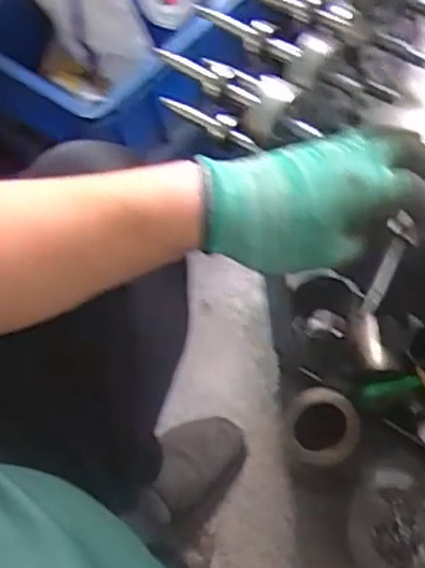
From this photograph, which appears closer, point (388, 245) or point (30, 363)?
point (388, 245)

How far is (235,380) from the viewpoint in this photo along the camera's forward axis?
0.985 meters

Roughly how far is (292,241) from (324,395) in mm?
420

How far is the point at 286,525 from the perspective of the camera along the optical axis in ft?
2.936

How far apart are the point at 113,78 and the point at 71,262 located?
0.643 m

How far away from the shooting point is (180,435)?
0.914m

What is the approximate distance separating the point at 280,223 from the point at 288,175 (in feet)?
0.150

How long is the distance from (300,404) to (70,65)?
611mm

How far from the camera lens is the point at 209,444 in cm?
91.2

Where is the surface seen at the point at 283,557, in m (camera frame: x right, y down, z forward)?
(0.088, 0.333, 0.875)

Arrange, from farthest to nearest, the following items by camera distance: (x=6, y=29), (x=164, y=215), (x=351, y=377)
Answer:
(x=6, y=29)
(x=351, y=377)
(x=164, y=215)

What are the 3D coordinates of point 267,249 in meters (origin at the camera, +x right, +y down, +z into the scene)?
(0.035, -0.021, 0.445)

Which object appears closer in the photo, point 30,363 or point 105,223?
point 105,223

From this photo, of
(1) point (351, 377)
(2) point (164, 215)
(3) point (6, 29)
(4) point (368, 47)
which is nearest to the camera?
(2) point (164, 215)

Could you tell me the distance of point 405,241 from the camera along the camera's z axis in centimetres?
51.8

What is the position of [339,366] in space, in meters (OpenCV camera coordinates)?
(0.164, 0.105, 0.916)

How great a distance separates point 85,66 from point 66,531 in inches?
32.95

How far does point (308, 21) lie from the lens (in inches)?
23.44

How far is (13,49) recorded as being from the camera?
3.535ft

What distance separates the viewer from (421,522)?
0.855m

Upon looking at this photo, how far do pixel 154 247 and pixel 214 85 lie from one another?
171 mm

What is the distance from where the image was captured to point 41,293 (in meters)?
0.502

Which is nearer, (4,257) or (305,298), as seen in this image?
(4,257)
